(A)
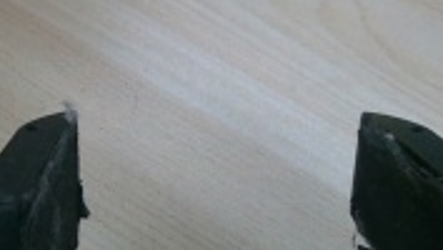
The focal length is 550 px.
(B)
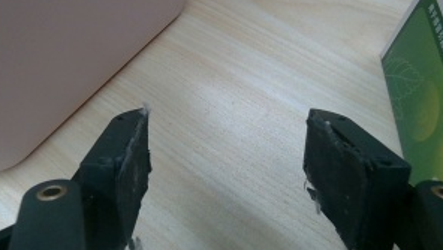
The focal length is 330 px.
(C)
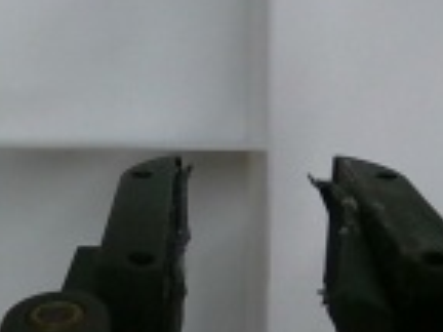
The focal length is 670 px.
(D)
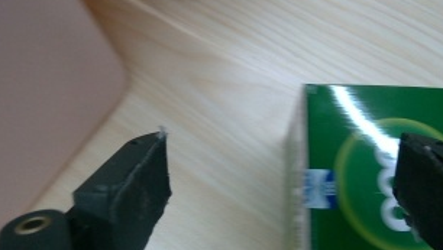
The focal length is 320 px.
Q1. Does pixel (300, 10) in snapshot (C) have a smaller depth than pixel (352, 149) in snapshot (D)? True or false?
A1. False.

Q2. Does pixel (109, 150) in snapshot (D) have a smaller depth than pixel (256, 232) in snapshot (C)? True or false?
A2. False.

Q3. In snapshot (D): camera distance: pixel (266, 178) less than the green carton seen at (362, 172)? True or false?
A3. False.

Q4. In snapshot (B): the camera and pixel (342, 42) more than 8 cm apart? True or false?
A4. True.

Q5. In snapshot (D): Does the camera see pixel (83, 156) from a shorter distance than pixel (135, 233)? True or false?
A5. False.

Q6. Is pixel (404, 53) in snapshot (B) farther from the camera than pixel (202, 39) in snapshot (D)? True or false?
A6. False.

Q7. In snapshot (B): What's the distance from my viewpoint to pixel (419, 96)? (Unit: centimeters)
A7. Roughly 13.2 cm.

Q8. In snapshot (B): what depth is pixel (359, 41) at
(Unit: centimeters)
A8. Roughly 17.5 cm.

